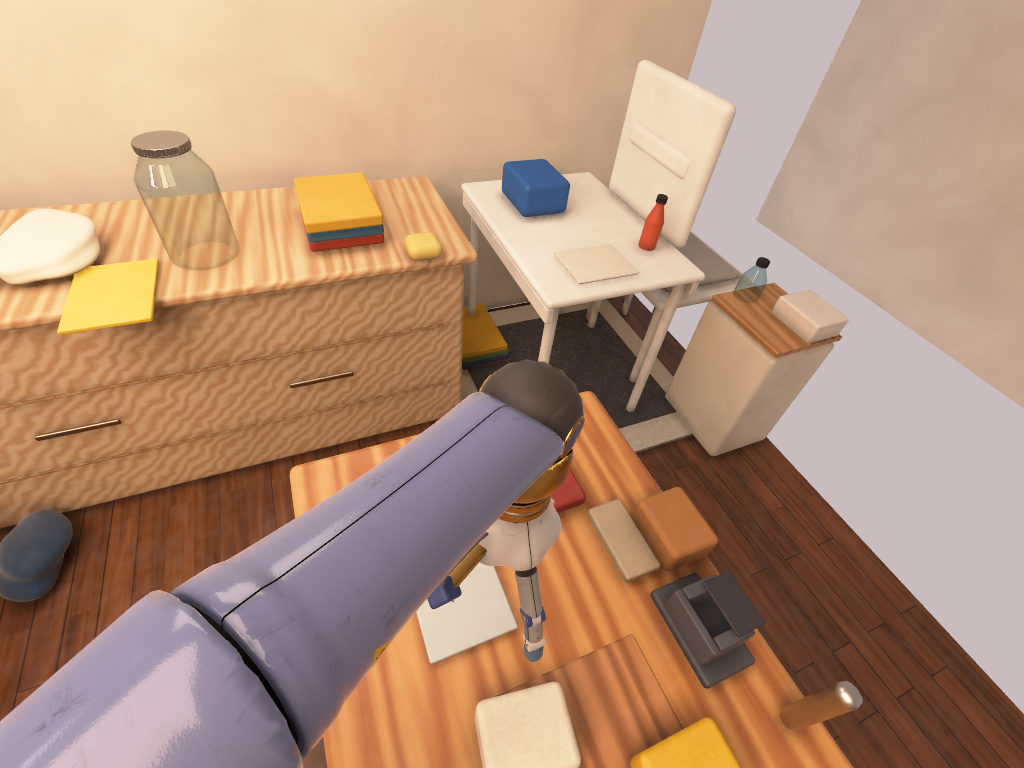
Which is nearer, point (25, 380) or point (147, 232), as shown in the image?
point (25, 380)

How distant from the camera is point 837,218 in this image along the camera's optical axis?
301.7 cm

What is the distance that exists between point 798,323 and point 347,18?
68.29 inches

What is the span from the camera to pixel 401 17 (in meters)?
1.549

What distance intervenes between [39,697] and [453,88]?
6.491ft

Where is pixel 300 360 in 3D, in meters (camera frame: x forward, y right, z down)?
(1.529, -0.659, -0.073)

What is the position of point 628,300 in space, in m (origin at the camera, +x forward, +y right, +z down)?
(2.540, 0.603, -0.432)

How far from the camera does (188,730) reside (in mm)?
130

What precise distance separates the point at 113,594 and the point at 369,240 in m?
1.285

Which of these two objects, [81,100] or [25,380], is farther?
[81,100]

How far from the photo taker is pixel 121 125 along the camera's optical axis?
4.818ft

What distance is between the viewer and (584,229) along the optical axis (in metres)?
1.729

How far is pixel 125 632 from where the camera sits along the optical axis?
14.5 centimetres

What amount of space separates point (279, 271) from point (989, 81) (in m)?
3.152

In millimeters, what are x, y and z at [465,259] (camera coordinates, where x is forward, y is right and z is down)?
(1469, -139, -373)

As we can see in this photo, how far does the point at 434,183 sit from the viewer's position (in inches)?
77.47

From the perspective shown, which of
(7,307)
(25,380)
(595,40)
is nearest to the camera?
(7,307)

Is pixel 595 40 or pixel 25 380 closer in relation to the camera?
pixel 25 380

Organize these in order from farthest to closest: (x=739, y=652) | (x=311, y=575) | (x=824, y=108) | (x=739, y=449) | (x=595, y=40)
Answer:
(x=824, y=108) → (x=739, y=449) → (x=595, y=40) → (x=739, y=652) → (x=311, y=575)

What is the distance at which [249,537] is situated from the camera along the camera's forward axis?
160.0 centimetres

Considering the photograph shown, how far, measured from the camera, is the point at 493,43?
1700 millimetres

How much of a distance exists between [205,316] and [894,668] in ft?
7.401

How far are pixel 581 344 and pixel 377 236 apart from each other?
121.7 centimetres
